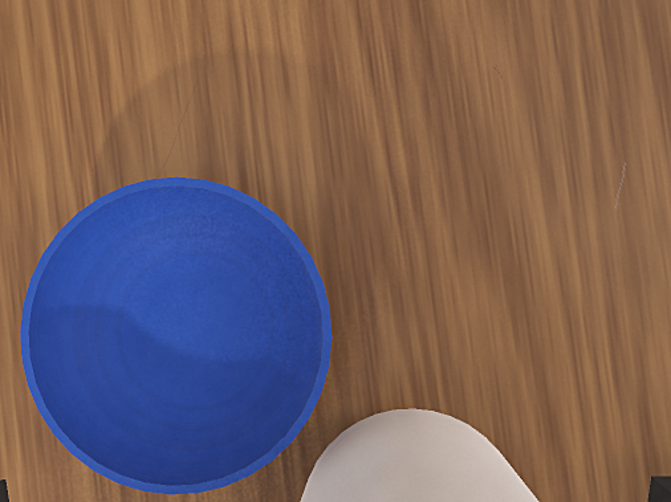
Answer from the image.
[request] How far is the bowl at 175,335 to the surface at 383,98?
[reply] 12.0 centimeters
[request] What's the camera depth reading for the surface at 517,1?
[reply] 24.9 centimeters
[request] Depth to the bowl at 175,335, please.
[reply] 24.5 centimeters
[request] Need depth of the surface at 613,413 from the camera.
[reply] 23.7 centimeters
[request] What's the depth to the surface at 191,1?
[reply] 25.7 centimeters
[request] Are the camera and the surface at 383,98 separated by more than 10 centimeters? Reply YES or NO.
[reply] YES
